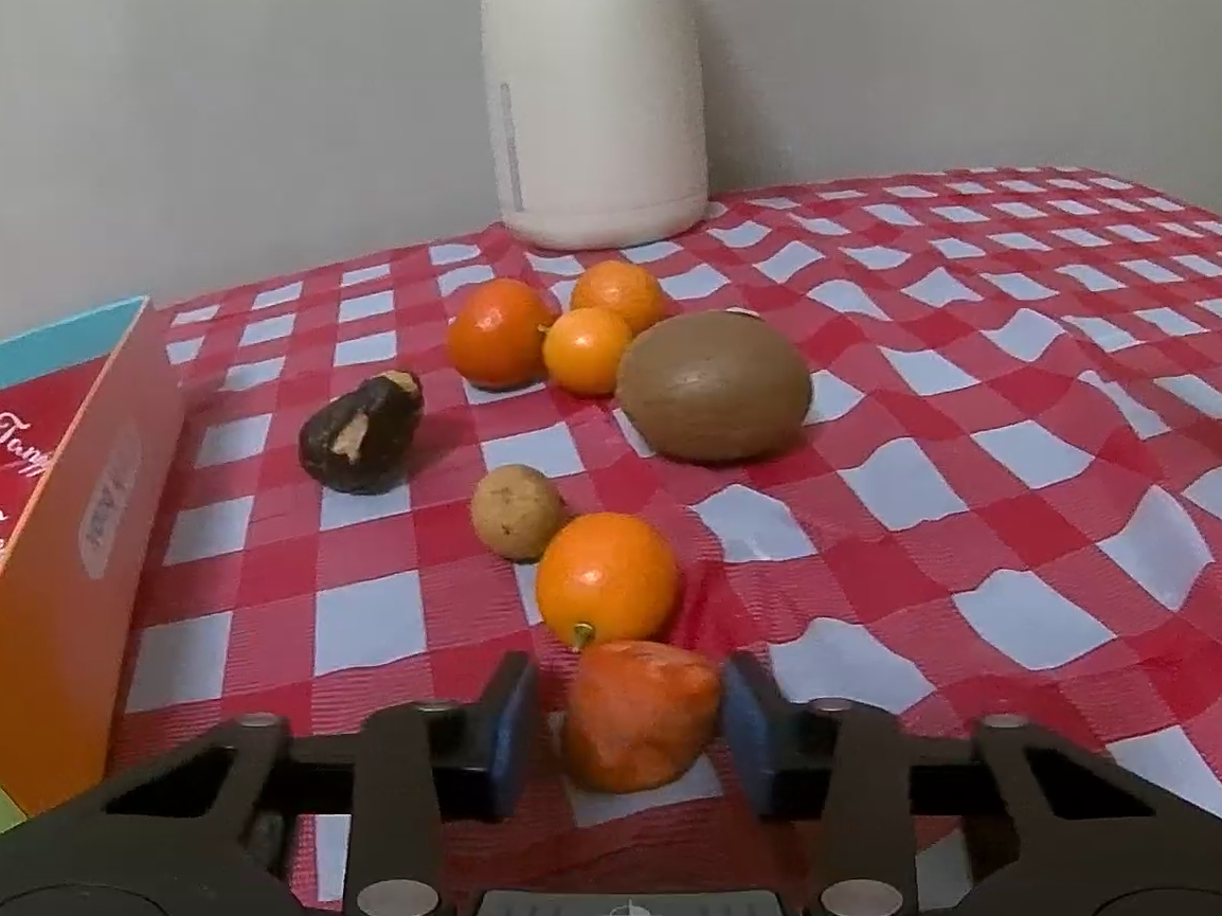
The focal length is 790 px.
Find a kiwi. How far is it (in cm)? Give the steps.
Position in the image: (711, 387)
Endpoints: (617, 387), (811, 387)
Size in the image = 811 − 617 = 194 px
Physical size ≈ 5.9 cm
Distance = focal length × physical size ÷ size in the image = 790 × 5.9 ÷ 194 = 24.0 cm
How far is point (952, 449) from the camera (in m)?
0.243
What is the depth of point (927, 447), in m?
0.241
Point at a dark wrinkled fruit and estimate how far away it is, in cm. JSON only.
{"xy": [357, 439], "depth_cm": 23.5}
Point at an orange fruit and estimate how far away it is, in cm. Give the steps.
Position in the image: (605, 573)
Endpoints: (534, 588), (677, 567)
Size in the image = √((677 − 534)² + (588 − 567)²) = 145 px
Physical size ≈ 3.3 cm
Distance = focal length × physical size ÷ size in the image = 790 × 3.3 ÷ 145 = 18.0 cm
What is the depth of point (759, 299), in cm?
36.2
